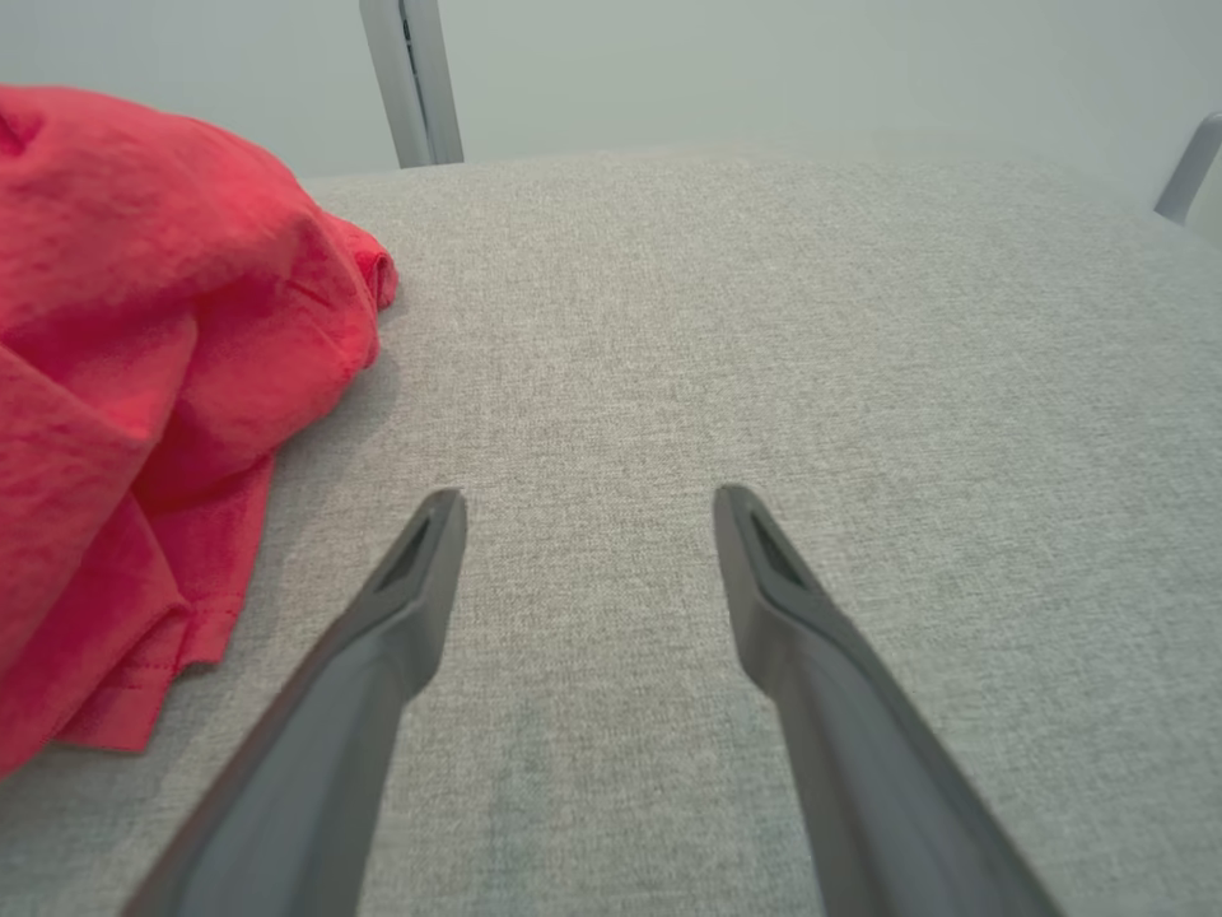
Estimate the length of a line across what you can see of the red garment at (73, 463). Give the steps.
Real size ≈ 13.8 cm
Endpoints: (73, 91), (73, 741)
Size in the image = 741 - 91 = 650 px
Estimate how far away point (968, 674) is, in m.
0.140
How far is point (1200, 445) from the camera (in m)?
0.182
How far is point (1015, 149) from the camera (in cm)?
35.8
